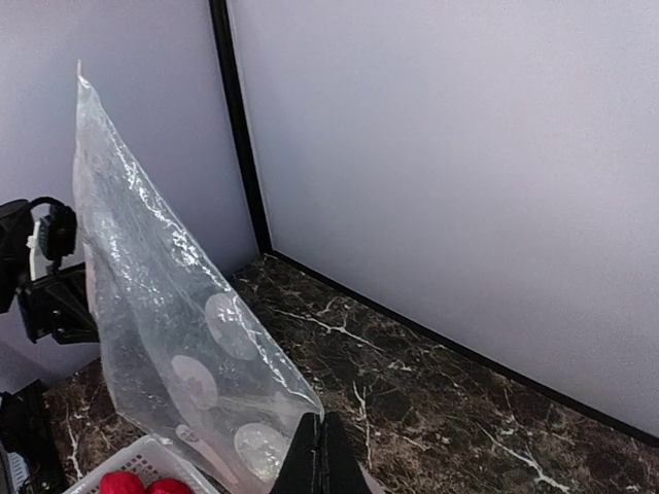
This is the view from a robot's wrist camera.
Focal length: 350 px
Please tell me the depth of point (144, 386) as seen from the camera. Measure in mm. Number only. 140
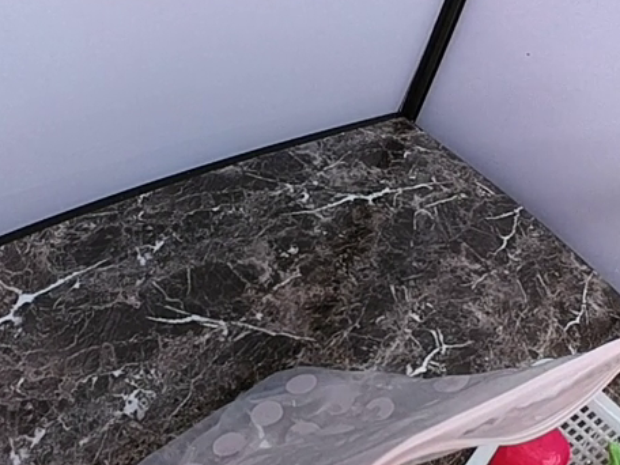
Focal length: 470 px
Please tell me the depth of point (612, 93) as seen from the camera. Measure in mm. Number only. 653
